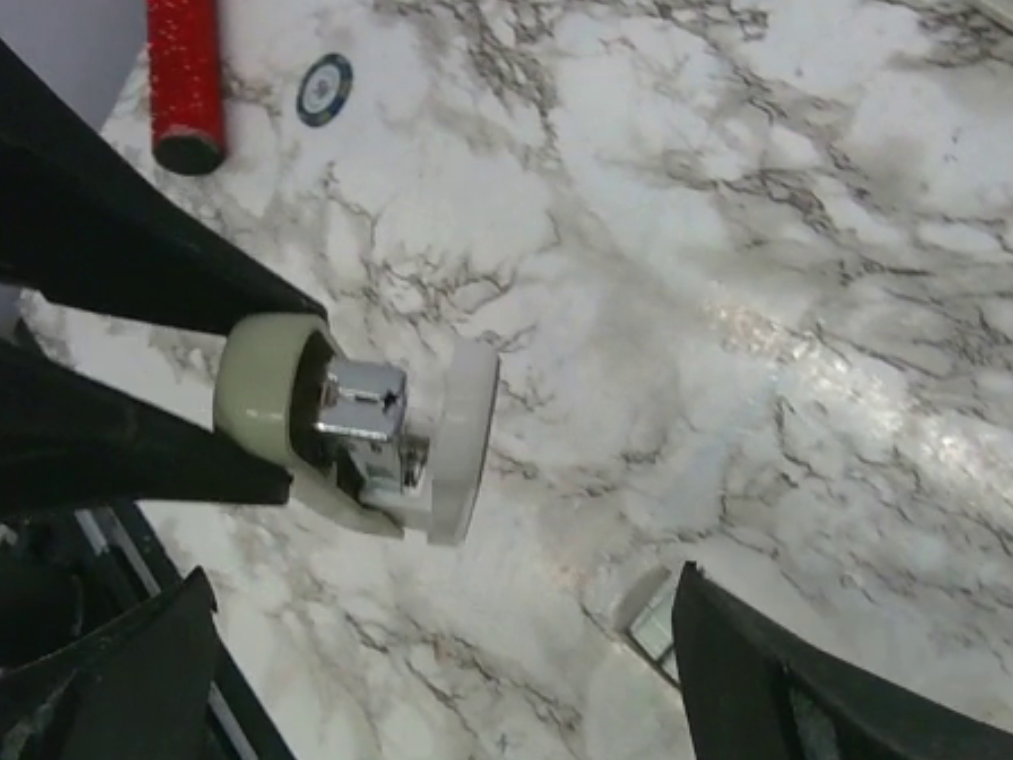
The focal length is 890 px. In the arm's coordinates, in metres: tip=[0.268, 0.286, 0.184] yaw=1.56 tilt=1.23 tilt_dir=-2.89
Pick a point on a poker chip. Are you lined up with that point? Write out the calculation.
Poker chip: pixel (324, 89)
Going straight down, the gripper lands at: (772, 659)
Gap right in the image: about -0.203 m
Gap up in the image: about 0.306 m
Image right, in the arm's axes = (cos(yaw), sin(yaw)) = (cos(1.56), sin(1.56)) = (0.011, 1.000)
Image up, in the arm's axes = (-sin(yaw), cos(yaw)) = (-1.000, 0.011)
Move = gap right * image right + gap up * image up = -0.203 * (0.011, 1.000) + 0.306 * (-1.000, 0.011) = (-0.308, -0.200) m
New position = tip + move = (0.268, 0.286) + (-0.308, -0.200) = (-0.040, 0.086) m
Length of the move = sqrt((-0.308)^2 + (-0.200)^2) = 0.367 m
Lined up (within 0.02 m)? 0.367 >= 0.02, so no
